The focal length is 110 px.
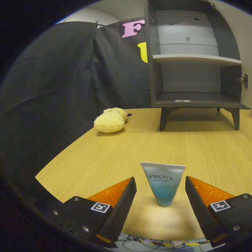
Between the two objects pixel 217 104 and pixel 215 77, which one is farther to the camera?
pixel 215 77

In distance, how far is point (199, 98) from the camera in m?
0.369

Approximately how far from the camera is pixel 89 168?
12.71 inches

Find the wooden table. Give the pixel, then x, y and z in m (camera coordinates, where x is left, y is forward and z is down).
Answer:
(236, 157), at (-0.282, 0.185, 0.099)

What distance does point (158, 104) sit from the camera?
0.373 metres

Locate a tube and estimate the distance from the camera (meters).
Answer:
(162, 183), 0.120 meters

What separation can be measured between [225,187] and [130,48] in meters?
1.174

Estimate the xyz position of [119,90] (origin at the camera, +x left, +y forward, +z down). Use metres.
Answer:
(0.068, 0.944, -0.340)

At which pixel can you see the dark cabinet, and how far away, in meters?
[194, 63], 0.369 meters

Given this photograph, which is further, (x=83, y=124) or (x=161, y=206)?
(x=83, y=124)

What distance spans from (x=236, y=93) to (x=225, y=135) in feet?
0.670

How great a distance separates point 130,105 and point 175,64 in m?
0.556

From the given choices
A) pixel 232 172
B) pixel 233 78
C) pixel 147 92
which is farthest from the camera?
pixel 147 92

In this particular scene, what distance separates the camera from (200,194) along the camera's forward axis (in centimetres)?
7.2

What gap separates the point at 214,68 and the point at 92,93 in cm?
95.4

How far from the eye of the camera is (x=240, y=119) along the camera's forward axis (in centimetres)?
35.4

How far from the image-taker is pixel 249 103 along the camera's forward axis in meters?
0.189

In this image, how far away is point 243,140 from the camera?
0.228 meters

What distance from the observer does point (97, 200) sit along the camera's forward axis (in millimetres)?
89

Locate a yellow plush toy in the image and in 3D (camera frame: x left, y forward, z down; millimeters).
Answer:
[110,121], at (68, 492, -25)

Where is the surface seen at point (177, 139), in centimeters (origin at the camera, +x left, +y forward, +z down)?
(-17.2, 35.3, 5.4)

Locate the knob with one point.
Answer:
[244,81]
